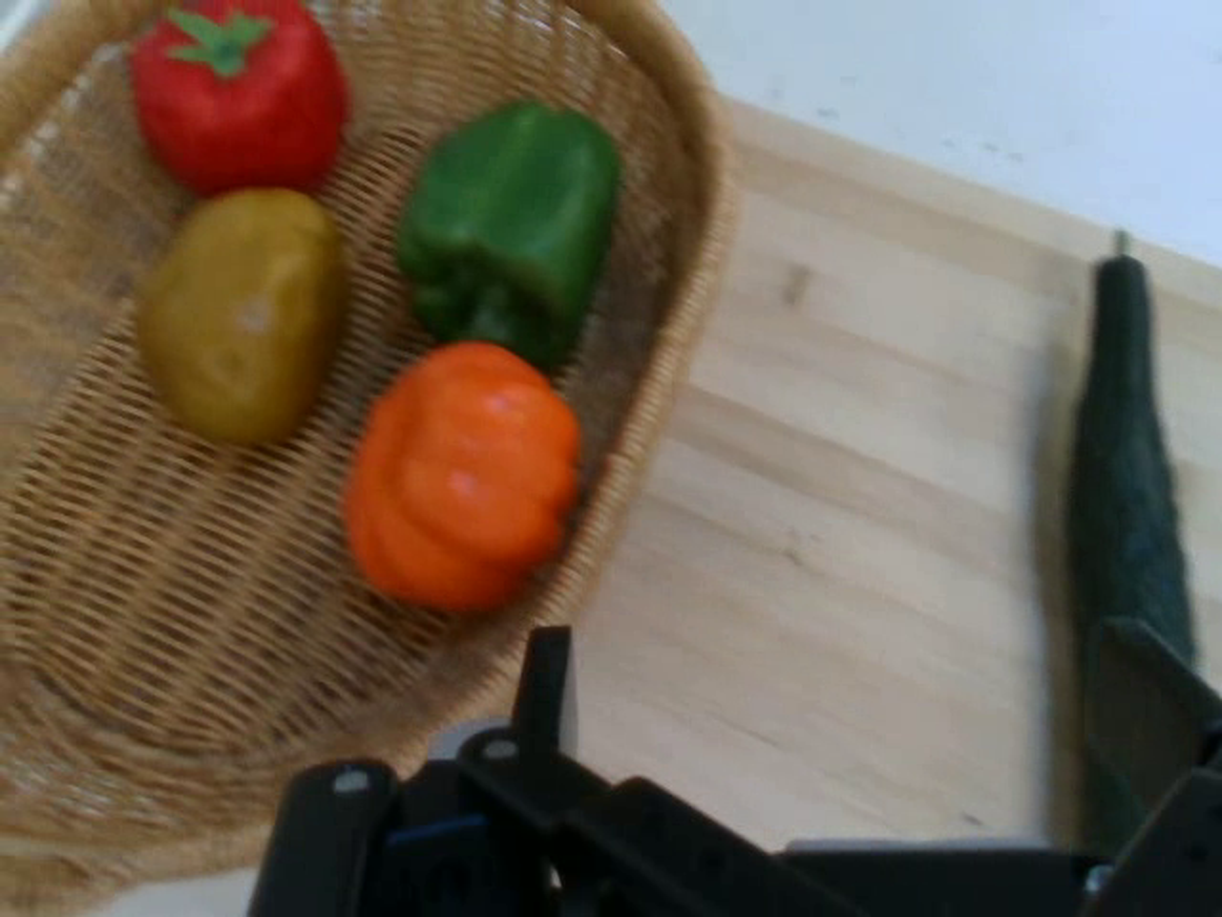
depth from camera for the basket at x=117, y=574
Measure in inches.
15.4
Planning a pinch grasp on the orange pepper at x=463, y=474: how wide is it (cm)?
6.9
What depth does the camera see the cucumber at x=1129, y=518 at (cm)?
36.1
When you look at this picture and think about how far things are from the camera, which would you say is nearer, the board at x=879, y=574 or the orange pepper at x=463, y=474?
orange pepper
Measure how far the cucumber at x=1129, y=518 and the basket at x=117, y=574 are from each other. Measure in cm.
32.8
